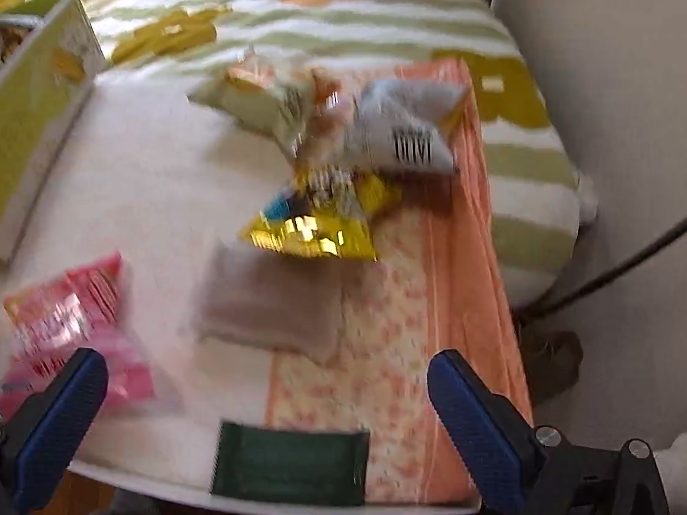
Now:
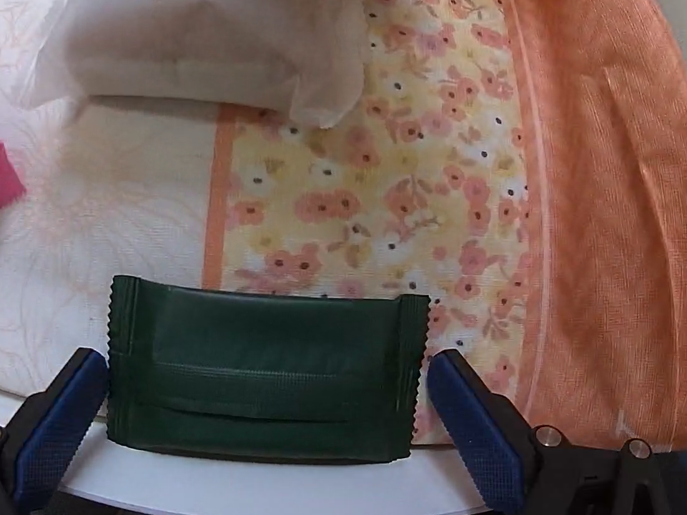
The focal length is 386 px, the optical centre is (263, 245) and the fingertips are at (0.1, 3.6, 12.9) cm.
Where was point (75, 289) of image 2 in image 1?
[202, 425]
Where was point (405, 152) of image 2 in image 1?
[360, 364]
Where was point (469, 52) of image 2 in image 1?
[400, 306]
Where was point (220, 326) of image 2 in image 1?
[272, 441]
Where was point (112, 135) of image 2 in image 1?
[221, 354]
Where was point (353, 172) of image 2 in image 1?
[335, 375]
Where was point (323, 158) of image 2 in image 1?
[321, 369]
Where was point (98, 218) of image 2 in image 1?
[215, 392]
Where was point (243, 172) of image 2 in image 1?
[284, 375]
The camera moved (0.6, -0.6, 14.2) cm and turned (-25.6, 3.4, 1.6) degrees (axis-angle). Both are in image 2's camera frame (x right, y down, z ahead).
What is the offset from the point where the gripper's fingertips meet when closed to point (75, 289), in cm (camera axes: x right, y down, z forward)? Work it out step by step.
Match in image 1: (202, 425)
Lens distortion: too large to triangulate
Depth by eye ≈ 11.0 cm
Right of the camera ≈ -5.9 cm
Down from the camera ≈ 1.4 cm
Offset = (right, down, depth) − fingertips = (-5.9, 1.4, 11.0) − (0.1, 3.6, 12.9) = (-6.0, -2.2, -1.9) cm
Between the fingers? no
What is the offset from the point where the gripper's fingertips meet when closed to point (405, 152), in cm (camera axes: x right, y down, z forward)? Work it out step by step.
Match in image 1: (360, 364)
Lens distortion: small
Corrected for the turn = (360, 364) rotated by (25.6, -3.4, -1.6) degrees = (334, 185)
Parallax in x = 334 − 405 = -71 px
Pixels from centre = 334 − 263 = 71 px
Depth = (focal length × move right − pixels from centre × move ahead) ÷ parallax = (386 × 0.6 − 71 × 14.2) ÷ (-71) = (231.6 − 1008.2) ÷ (-71) = -776.6 ÷ (-71) = 10.9 cm
Right of the camera ≈ 4.3 cm
Down from the camera ≈ -2.9 cm
Offset = (right, down, depth) − fingertips = (4.3, -2.9, 10.9) − (0.1, 3.6, 12.9) = (4.2, -6.5, -2.0) cm
Between the fingers? no
